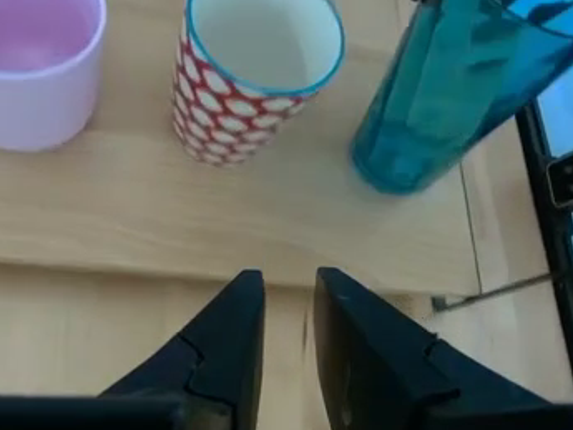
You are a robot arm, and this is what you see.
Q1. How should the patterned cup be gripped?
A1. Gently, around its sides

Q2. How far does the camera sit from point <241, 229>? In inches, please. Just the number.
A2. 13.4

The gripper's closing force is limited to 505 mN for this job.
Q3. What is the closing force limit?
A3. 505 mN

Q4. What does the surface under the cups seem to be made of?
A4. Wood

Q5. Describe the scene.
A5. Three cups stand in a row on a light wooden surface: a pink one, a red-and-white patterned one and a see-through teal one. The dark fingers of a gripper reach in from the bottom. Another light wooden surface is visible below the front edge.

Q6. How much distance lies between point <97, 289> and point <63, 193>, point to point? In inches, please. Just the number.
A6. 2.7

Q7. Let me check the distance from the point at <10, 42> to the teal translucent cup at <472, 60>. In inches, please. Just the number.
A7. 10.2

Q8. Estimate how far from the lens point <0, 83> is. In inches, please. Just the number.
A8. 8.9

